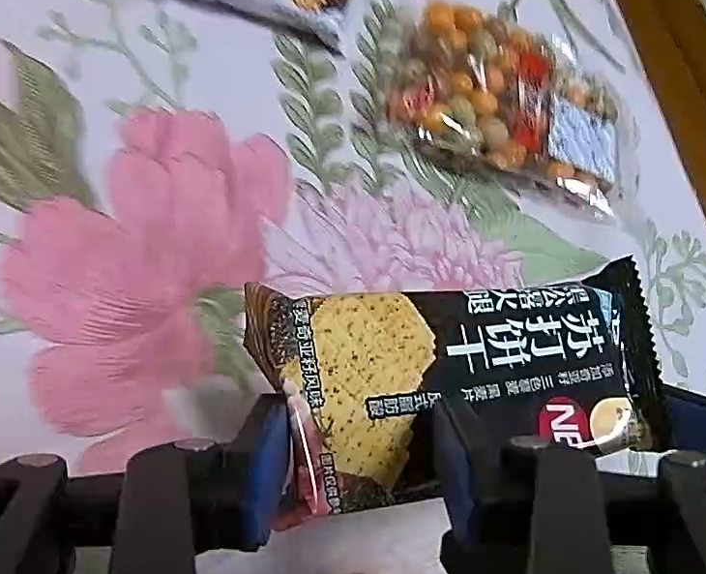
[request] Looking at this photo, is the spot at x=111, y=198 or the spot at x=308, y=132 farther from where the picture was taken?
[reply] Farther: the spot at x=308, y=132
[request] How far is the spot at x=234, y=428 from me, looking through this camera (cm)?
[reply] It's roughly 24.6 cm from the lens.
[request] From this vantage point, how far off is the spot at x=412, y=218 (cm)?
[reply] 32.8 cm, roughly.
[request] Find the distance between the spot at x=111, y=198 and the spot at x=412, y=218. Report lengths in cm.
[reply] Roughly 13.5 cm in a straight line.
